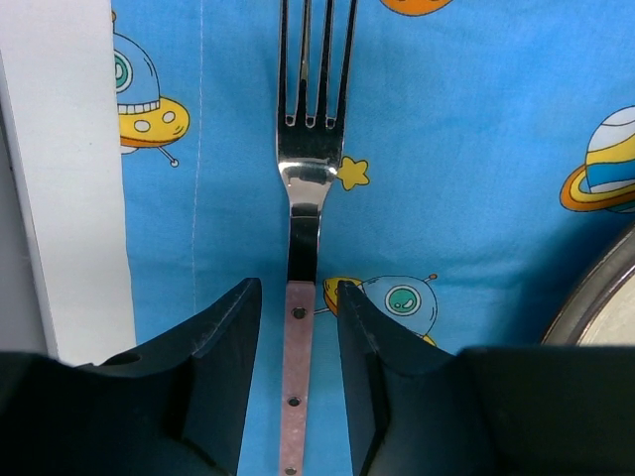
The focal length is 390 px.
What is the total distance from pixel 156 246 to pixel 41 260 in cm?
5.2

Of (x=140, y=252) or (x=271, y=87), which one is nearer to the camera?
(x=271, y=87)

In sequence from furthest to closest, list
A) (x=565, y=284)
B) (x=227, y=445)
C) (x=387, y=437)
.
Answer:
(x=565, y=284) > (x=227, y=445) > (x=387, y=437)

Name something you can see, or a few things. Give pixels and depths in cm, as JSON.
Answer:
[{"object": "pink-handled fork", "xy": [308, 178], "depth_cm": 13.7}]

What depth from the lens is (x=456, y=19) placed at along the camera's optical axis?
0.122 m

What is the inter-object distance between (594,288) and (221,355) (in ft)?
0.394

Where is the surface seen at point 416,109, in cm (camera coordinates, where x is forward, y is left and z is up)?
(13.2, -3.5, 4.6)

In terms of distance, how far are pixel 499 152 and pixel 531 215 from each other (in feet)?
0.091

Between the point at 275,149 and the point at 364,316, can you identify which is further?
the point at 275,149

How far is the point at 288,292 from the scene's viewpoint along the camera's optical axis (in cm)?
15.2

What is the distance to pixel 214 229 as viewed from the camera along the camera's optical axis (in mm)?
150

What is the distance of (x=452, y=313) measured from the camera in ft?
0.526

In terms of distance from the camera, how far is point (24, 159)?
0.472 ft

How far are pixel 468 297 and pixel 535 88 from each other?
80mm

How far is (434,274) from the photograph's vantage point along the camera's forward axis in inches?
6.04

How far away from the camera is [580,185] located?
5.44 inches

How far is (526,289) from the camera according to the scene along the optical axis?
154mm

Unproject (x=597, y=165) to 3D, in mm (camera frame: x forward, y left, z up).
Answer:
(136, -101, 28)
